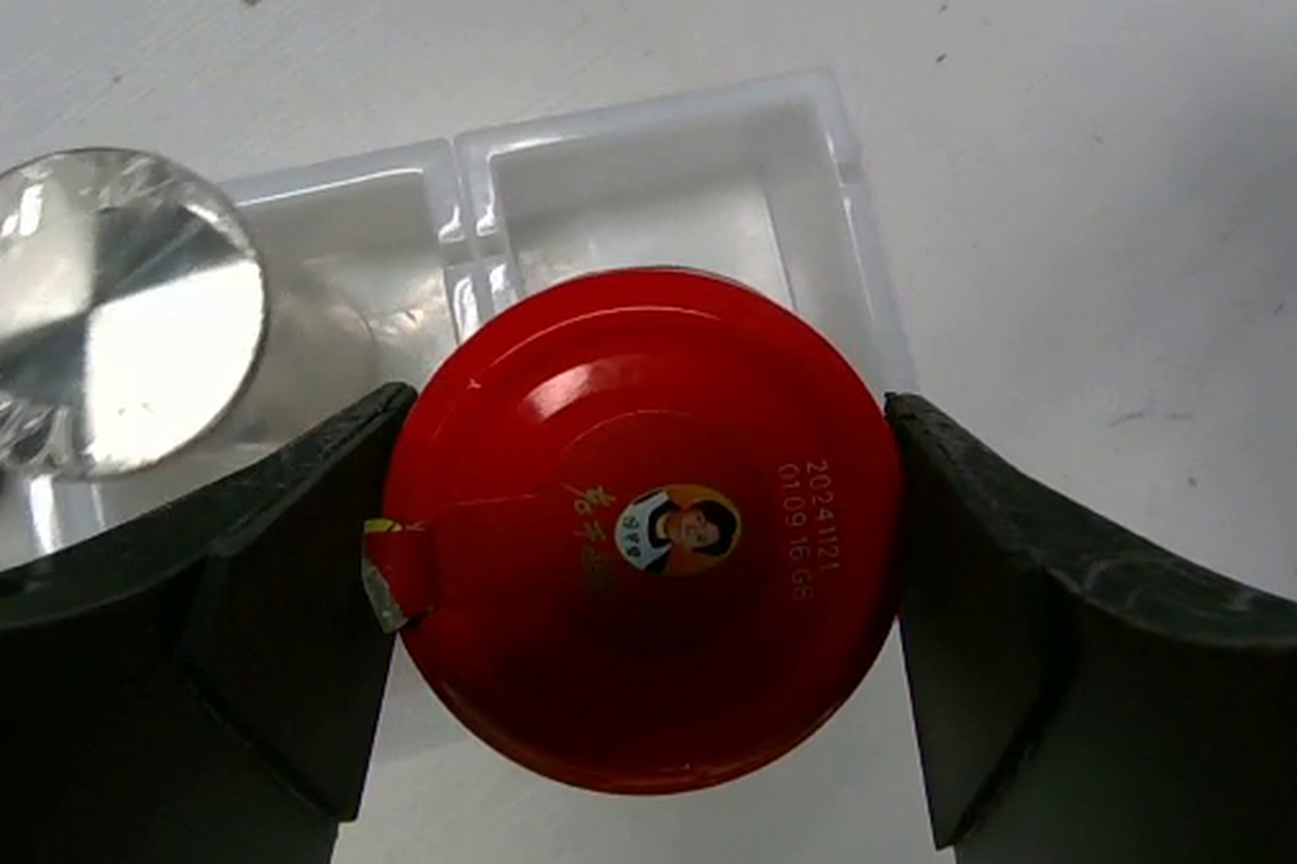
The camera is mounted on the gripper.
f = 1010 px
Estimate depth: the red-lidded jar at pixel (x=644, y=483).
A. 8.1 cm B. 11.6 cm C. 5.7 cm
B
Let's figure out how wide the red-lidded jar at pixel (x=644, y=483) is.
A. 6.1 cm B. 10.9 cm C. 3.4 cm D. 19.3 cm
A
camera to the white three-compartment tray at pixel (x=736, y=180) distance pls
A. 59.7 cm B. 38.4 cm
B
